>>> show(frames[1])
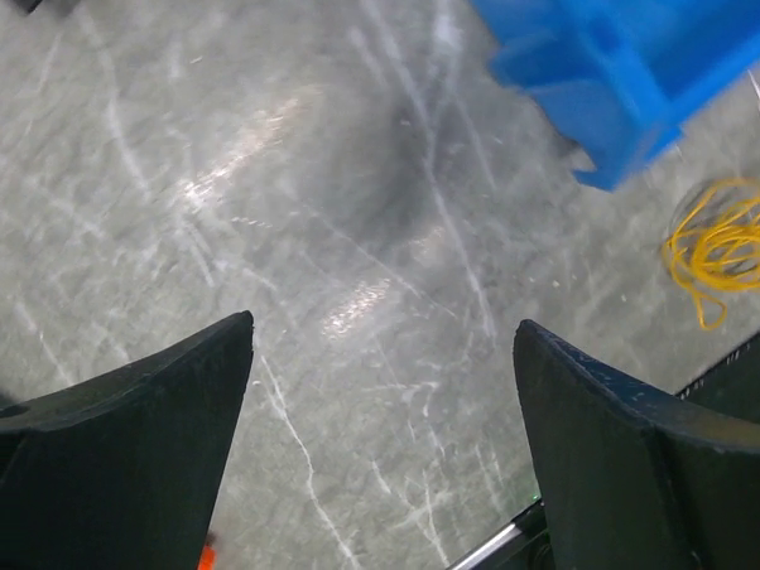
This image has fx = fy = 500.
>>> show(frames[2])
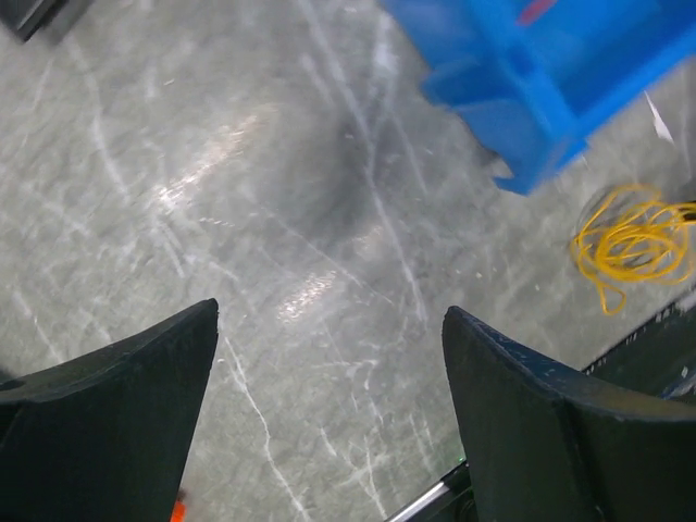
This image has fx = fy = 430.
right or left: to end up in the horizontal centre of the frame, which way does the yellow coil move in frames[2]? Left
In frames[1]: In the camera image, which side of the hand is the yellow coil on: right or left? Right
